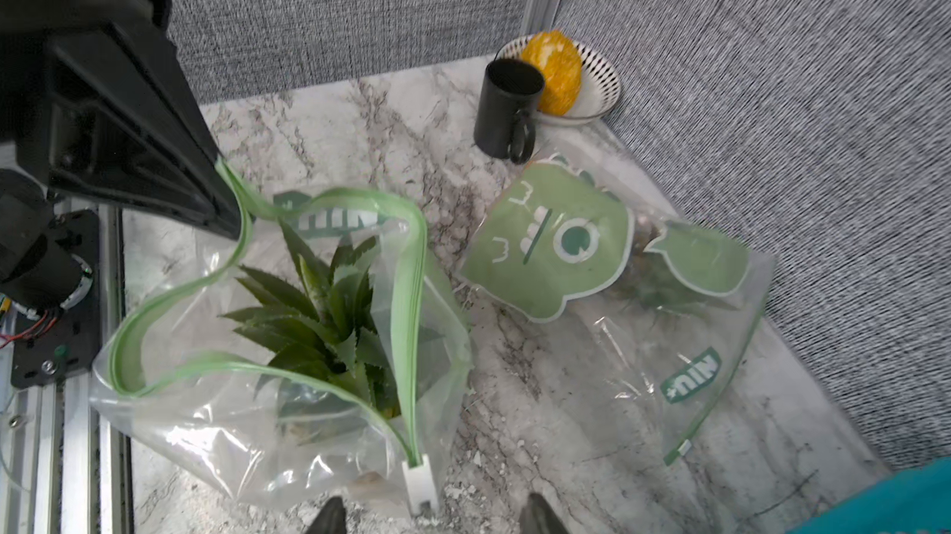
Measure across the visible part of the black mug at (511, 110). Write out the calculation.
Real span ≈ 7.5 cm
Endpoints: (478, 105), (531, 113)
Span in pixels = sqrt((531 - 478)^2 + (113 - 105)^2) = 54 px
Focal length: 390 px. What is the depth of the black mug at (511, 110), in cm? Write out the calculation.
Depth = focal length * real span / span in pixels = 390 * 7.5 / 54 = 54.2 cm
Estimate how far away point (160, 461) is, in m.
0.360
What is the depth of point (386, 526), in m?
0.351
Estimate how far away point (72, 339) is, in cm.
39.4
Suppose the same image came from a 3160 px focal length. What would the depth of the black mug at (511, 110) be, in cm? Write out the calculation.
Depth = focal length * real span / span in pixels = 3160 * 7.5 / 54 = 438.9 cm
